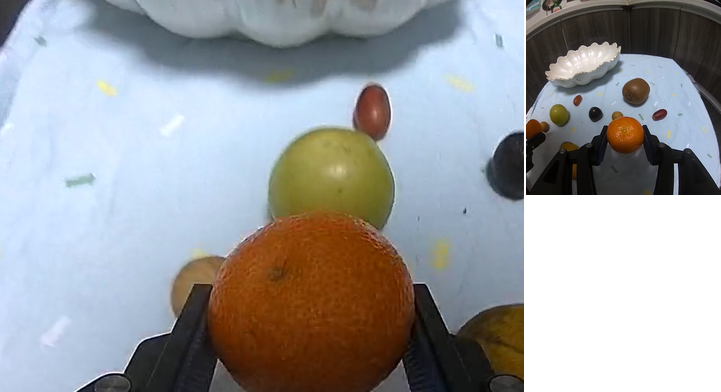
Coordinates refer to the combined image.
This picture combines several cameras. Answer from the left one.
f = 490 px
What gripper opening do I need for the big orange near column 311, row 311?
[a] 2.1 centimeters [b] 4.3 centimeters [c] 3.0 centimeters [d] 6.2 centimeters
[b]
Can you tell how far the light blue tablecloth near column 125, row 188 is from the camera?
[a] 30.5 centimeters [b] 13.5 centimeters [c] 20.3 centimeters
[c]
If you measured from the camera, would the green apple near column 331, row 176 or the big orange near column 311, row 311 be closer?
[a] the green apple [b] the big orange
[b]
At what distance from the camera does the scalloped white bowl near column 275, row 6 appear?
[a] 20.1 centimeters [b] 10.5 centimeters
[a]
